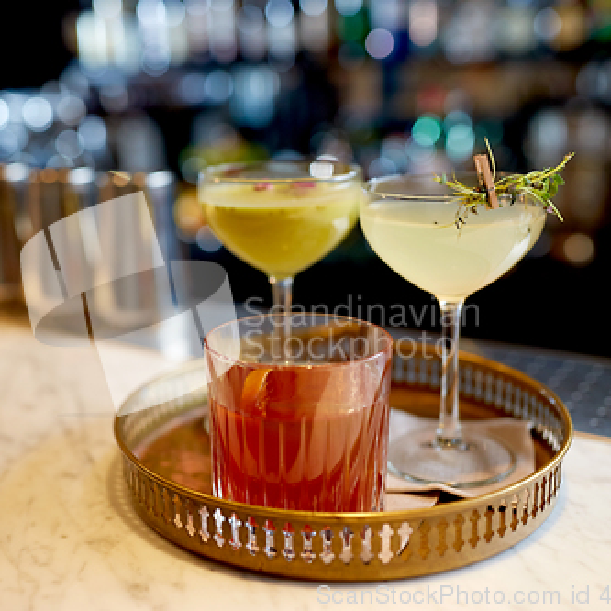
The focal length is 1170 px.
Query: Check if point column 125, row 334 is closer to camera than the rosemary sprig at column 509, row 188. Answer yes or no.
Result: no
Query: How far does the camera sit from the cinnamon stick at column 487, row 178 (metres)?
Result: about 0.640 m
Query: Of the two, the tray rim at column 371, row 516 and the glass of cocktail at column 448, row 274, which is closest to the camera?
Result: the tray rim
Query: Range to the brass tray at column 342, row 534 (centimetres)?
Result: about 57.8 cm
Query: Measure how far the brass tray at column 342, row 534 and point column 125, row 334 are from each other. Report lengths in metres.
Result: about 0.419 m
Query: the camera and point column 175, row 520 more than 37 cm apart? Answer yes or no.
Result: yes
